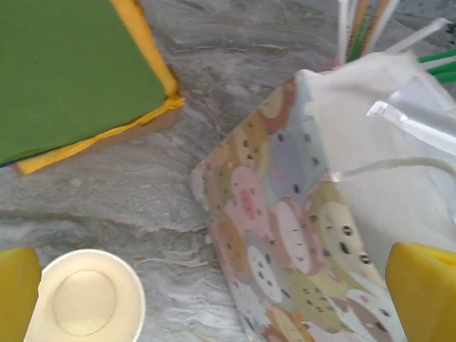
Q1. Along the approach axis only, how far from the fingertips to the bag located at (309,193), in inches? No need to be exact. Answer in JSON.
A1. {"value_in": 4}

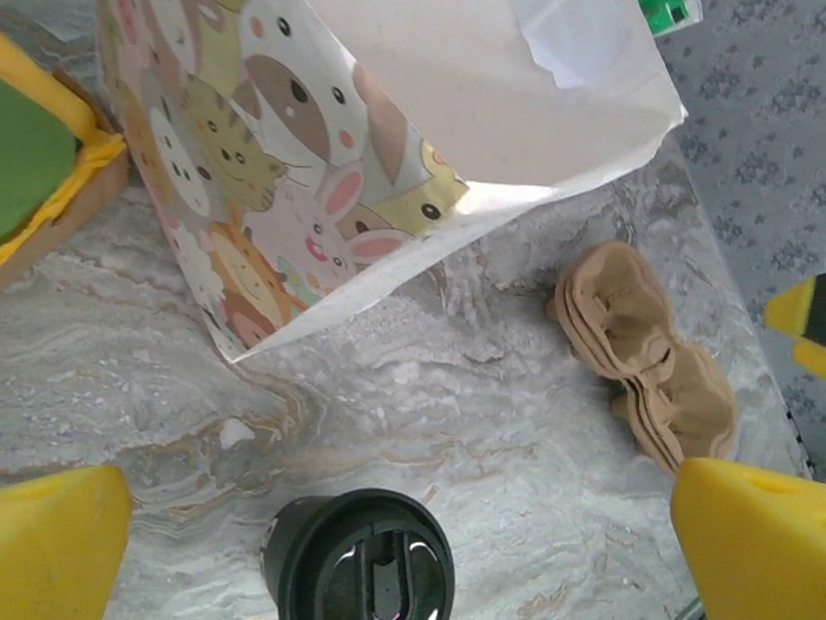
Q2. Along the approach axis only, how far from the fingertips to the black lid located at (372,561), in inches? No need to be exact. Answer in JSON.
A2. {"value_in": 4}

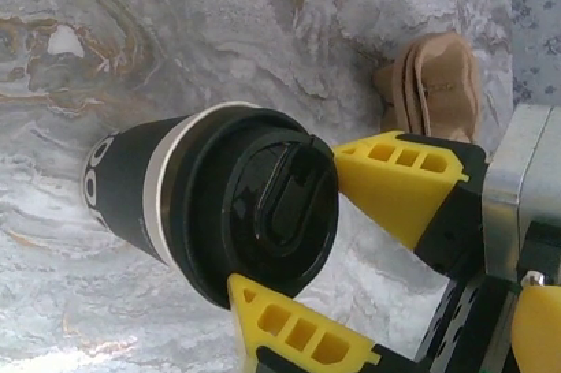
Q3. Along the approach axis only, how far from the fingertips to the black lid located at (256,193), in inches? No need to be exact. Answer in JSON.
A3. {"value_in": 5}

